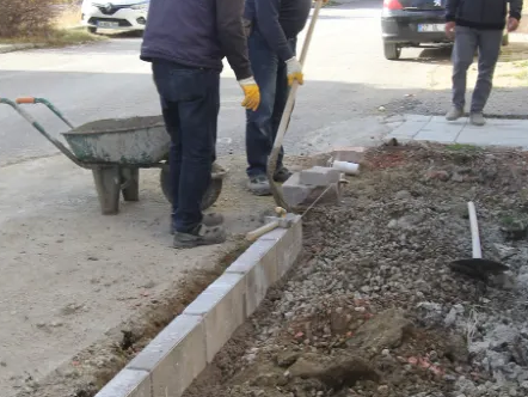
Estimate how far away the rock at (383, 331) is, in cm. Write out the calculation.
Opposite edges: (355, 349), (405, 312)
True span: about 28.5 cm
Span in pixels = sqrt((405 - 355)^2 + (349 - 312)^2) = 62 px
Focal length: about 970 px
Depth = focal length * true span / span in pixels = 970 * 28.5 / 62 = 445.9 cm
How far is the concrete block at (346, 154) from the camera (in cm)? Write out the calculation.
Opposite edges: (332, 152), (364, 157)
True span: about 26.0 cm
Span in pixels = sqrt((364 - 332)^2 + (157 - 152)^2) = 32 px
Depth = focal length * true span / span in pixels = 970 * 26.0 / 32 = 788.1 cm
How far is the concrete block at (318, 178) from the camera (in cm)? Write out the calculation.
Opposite edges: (296, 175), (341, 176)
True span: about 30.2 cm
Span in pixels = sqrt((341 - 296)^2 + (176 - 175)^2) = 45 px
Depth = focal length * true span / span in pixels = 970 * 30.2 / 45 = 651.0 cm
